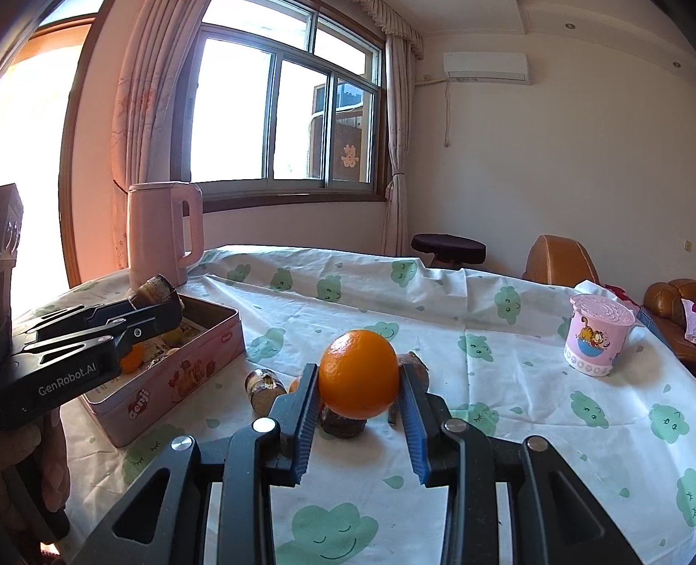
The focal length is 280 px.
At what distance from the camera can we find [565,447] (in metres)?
0.155

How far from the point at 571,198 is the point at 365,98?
1933 mm

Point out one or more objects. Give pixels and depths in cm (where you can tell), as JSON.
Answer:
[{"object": "cloud-print tablecloth", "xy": [512, 395], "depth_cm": 23.1}, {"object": "pink lidded cup", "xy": [598, 336]}, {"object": "large orange", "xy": [358, 373], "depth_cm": 10.2}, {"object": "tin", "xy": [170, 381], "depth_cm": 20.2}]

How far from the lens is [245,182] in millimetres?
1398

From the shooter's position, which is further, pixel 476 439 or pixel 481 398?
pixel 481 398

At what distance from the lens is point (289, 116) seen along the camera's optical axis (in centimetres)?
154.9

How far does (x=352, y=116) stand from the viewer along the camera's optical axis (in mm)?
2028

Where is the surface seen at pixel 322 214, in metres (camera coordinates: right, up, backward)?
(-0.170, 0.460, -1.855)

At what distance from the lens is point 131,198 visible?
408 mm

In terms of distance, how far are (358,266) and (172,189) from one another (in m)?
0.385

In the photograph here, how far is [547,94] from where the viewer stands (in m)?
1.512

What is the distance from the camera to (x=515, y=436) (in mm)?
180

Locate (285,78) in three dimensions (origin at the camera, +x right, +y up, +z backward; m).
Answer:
(-0.409, 1.309, -1.411)

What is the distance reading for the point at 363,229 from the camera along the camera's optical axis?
7.394ft

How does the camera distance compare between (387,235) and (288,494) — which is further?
(387,235)

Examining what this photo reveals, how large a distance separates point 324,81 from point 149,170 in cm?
145.0

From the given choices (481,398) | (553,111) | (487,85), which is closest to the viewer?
(481,398)

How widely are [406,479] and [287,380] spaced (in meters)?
0.149
